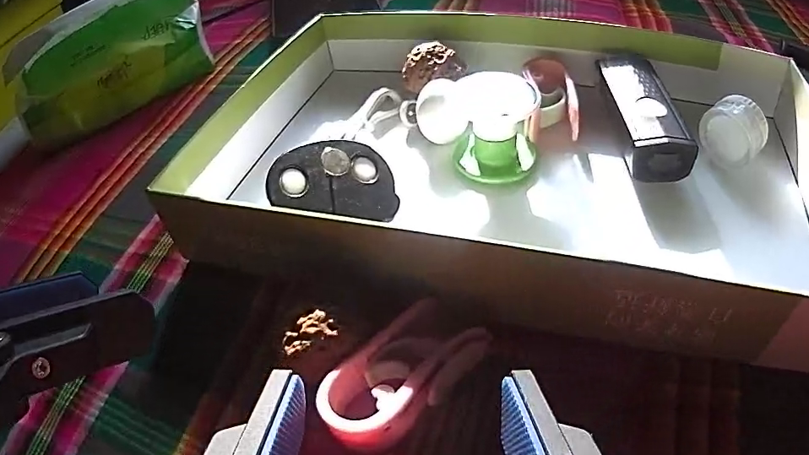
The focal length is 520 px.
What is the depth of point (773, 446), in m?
0.111
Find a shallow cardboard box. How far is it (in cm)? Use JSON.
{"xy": [759, 263], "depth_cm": 15.1}
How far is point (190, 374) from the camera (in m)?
0.158
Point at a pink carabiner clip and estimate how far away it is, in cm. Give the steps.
Pixel: (369, 401)
Edges: (371, 339), (431, 404)
Span in pixels = sqrt((431 - 371)**2 + (404 - 339)**2) = 88 px
Physical span ~ 2.4 cm
Distance from the camera = focal length * physical span / span in pixels = 520 * 2.4 / 88 = 14.2 cm
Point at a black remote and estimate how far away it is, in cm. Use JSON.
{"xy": [660, 149], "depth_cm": 17.0}
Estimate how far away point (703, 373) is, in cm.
13.1
